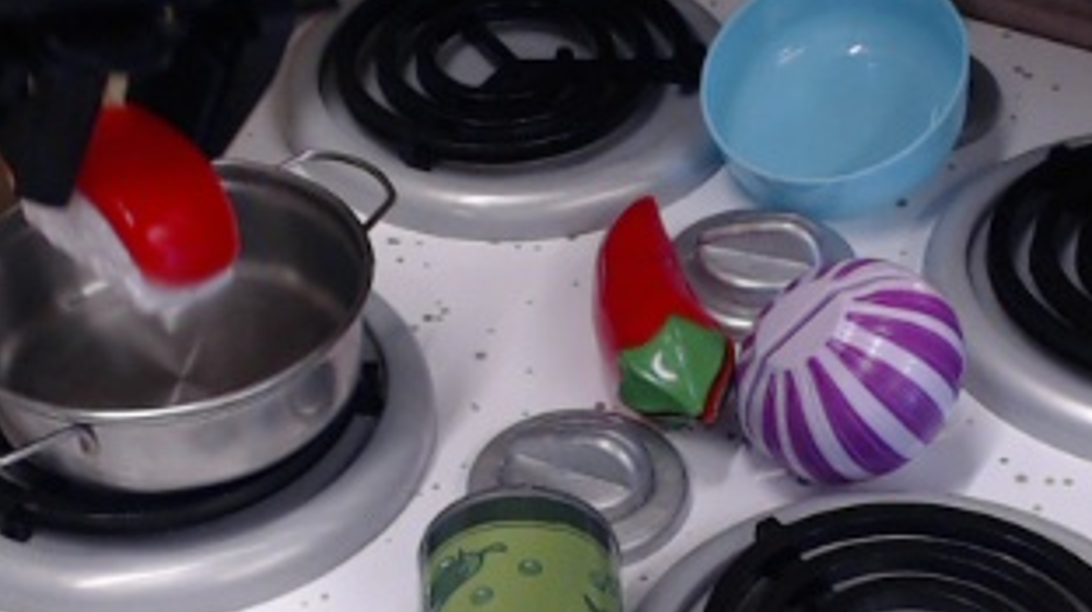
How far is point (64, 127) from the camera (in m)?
0.437
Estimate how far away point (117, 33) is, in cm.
43.6
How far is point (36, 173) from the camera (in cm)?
44.7
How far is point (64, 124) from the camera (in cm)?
43.6
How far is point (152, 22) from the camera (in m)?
0.441
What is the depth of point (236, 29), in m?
0.452
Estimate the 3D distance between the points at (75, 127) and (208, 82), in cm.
3.8
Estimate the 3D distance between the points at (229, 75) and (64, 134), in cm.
4.0
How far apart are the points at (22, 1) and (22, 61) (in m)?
0.021
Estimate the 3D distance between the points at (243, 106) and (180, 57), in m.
0.018
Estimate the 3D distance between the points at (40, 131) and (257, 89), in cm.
5.4
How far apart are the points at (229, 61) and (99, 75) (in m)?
0.037
